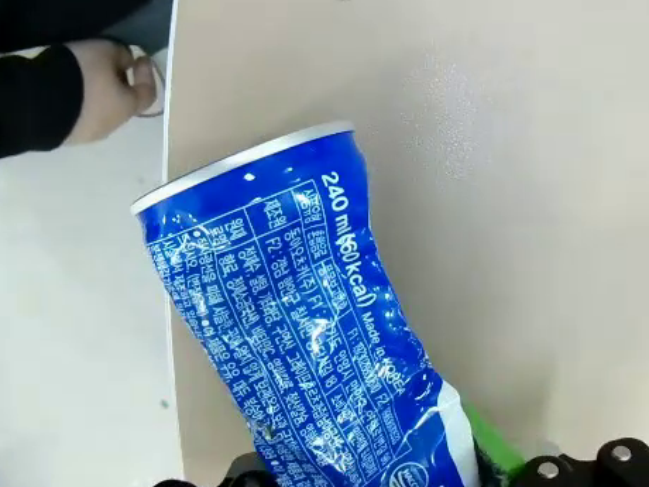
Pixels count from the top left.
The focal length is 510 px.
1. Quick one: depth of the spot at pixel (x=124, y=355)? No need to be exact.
Its depth is about 113 cm.
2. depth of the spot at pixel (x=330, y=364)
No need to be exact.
I'd estimate 9 cm.
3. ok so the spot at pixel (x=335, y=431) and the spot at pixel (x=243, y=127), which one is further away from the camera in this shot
The spot at pixel (x=243, y=127).
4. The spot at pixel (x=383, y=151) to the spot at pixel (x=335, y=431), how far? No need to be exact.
Somewhere around 7 cm.
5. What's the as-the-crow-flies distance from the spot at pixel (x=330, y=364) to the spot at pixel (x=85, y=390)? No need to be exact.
Best guess: 128 cm.
